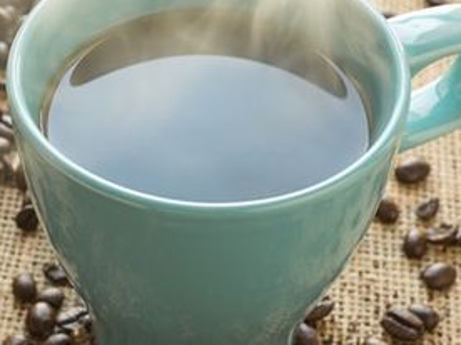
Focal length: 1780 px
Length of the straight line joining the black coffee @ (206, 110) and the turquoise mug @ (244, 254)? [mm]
Looks like 55 mm.
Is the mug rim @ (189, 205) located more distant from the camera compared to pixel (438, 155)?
no
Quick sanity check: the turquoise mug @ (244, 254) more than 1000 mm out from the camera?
no
